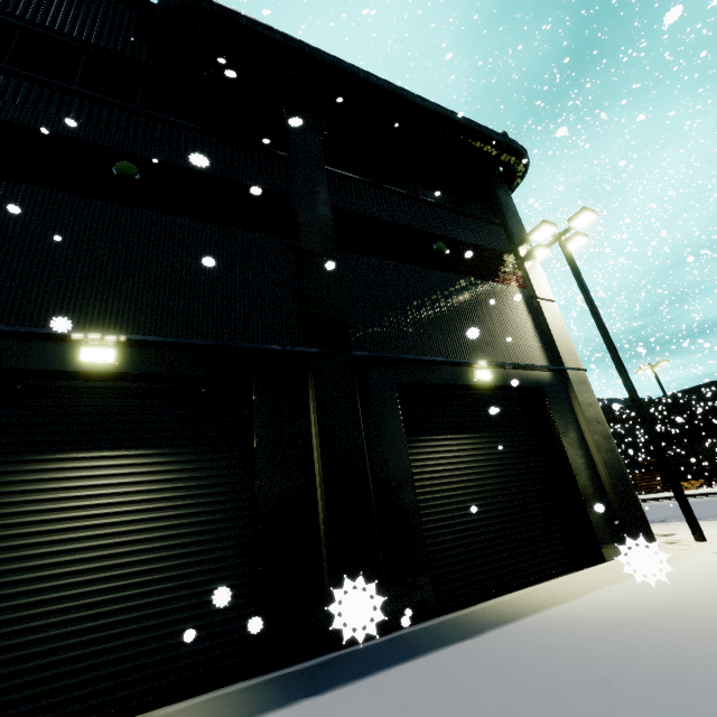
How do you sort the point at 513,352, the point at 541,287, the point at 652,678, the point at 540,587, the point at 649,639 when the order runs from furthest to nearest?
the point at 541,287 → the point at 513,352 → the point at 540,587 → the point at 649,639 → the point at 652,678

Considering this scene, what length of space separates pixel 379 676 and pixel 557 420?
26.1 feet

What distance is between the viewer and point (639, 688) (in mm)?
3193

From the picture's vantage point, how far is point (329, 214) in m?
9.10

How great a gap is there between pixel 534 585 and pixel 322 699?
19.1 ft

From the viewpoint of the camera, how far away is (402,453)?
289 inches

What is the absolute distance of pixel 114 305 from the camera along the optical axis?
613cm

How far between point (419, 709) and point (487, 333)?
8468mm

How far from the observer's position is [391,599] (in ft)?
19.9

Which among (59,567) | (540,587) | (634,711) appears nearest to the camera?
(634,711)

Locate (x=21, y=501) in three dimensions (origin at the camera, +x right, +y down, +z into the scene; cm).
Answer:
(-457, 194, 487)

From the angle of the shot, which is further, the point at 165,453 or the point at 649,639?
the point at 165,453

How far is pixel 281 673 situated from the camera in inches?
186

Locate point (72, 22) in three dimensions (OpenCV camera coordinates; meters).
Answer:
(-6.69, -7.85, 8.38)

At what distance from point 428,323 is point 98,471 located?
7.40 metres

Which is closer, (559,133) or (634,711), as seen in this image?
(634,711)

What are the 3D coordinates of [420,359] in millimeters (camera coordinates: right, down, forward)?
(1438, 13, 8289)

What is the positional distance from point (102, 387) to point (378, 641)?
5.92 m

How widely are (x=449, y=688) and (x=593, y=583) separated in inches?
185

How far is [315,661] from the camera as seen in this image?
4.98 metres

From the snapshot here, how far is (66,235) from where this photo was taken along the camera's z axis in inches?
247

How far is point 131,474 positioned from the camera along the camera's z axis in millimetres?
5520

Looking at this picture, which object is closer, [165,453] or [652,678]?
[652,678]
